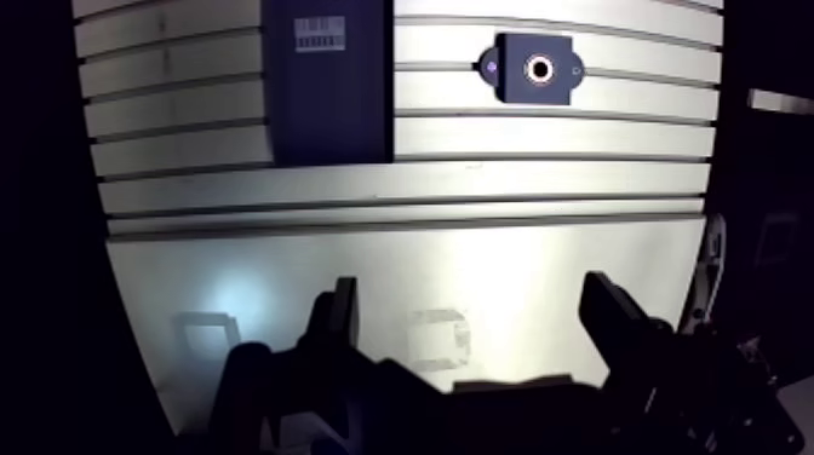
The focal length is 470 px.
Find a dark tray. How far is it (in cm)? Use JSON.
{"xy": [328, 115], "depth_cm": 47.3}
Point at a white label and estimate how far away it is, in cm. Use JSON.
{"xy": [320, 32], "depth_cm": 43.8}
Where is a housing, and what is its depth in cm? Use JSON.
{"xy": [534, 70], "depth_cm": 44.6}
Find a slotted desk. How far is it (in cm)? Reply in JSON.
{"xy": [485, 231], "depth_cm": 52.8}
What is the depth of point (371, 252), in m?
0.534
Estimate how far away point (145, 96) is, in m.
0.459
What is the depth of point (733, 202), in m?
1.584
